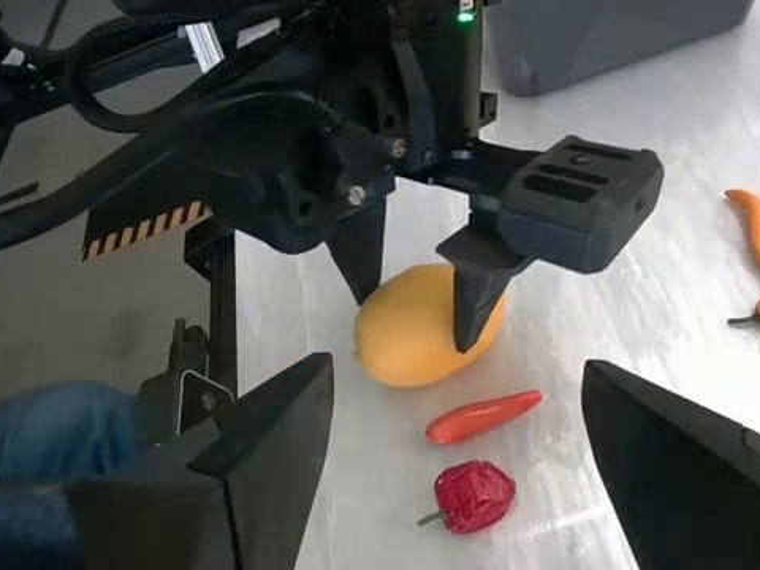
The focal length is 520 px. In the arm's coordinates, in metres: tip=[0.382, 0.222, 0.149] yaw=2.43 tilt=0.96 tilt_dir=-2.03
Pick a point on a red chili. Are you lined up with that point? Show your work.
Red chili: pixel (474, 488)
Going straight down, the gripper lands at: (549, 498)
Error right in the image: about -0.028 m
Error up in the image: about 0.002 m
Image right, in the arm's axes = (cos(yaw), sin(yaw)) = (cos(2.43), sin(2.43)) = (-0.757, 0.653)
Image up, in the arm's axes = (-sin(yaw), cos(yaw)) = (-0.653, -0.757)
Move = error right * image right + error up * image up = -0.028 * (-0.757, 0.653) + 0.002 * (-0.653, -0.757) = (0.020, -0.020) m
Target = tip + move = (0.382, 0.222) + (0.020, -0.020) = (0.402, 0.202) m
Length of the move = sqrt(0.020^2 + (-0.020)^2) = 0.028 m
Lined up (within 0.02 m)? 0.028 >= 0.02, so no
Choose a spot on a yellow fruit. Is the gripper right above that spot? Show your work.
Yellow fruit: pixel (407, 353)
Going straight down, the gripper lands at: (549, 498)
Error right in the image: about -0.051 m
Error up in the image: about 0.058 m
Image right, in the arm's axes = (cos(yaw), sin(yaw)) = (cos(2.43), sin(2.43)) = (-0.757, 0.653)
Image up, in the arm's axes = (-sin(yaw), cos(yaw)) = (-0.653, -0.757)
Move = error right * image right + error up * image up = -0.051 * (-0.757, 0.653) + 0.058 * (-0.653, -0.757) = (0.001, -0.077) m
Target = tip + move = (0.382, 0.222) + (0.001, -0.077) = (0.383, 0.145) m
Length of the move = sqrt(0.001^2 + (-0.077)^2) = 0.077 m
Lined up (within 0.02 m)? 0.077 >= 0.02, so no
